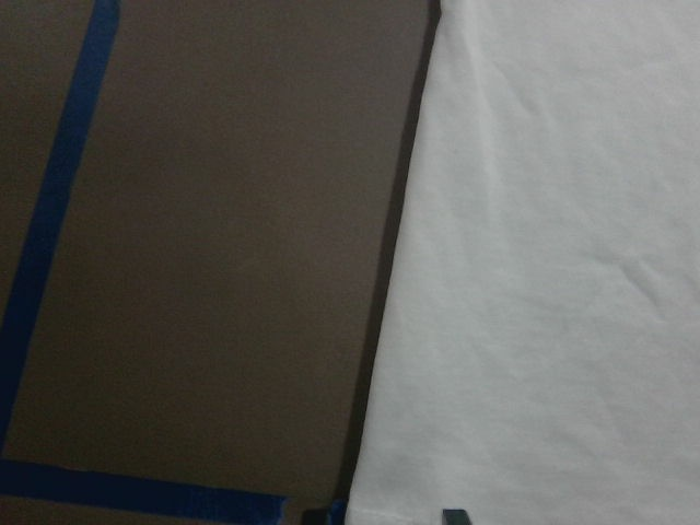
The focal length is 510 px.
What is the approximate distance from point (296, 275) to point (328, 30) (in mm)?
95

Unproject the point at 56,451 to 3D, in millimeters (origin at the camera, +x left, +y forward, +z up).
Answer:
(91, 158, -58)

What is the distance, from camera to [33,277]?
0.166 m

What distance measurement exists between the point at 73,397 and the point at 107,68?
0.114 metres

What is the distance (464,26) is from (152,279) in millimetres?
152

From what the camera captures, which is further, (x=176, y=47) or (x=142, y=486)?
(x=176, y=47)

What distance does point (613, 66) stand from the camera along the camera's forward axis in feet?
0.675

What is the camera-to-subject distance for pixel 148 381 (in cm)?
16.4

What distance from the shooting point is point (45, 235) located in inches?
6.63

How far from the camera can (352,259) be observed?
179 millimetres

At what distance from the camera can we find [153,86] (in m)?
0.182

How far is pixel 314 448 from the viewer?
167 millimetres

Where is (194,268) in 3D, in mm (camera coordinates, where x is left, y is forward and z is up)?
(53, 172, -1)

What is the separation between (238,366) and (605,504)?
13.4 centimetres

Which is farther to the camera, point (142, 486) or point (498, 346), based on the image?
point (498, 346)

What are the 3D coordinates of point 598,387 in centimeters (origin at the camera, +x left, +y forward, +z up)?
(-8.8, 18.1, -4.4)

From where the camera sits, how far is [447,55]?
7.78 inches

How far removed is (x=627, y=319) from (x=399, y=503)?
106 mm

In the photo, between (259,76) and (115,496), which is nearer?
(115,496)

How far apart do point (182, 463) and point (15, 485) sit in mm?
50

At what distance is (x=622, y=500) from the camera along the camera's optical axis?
0.175 metres
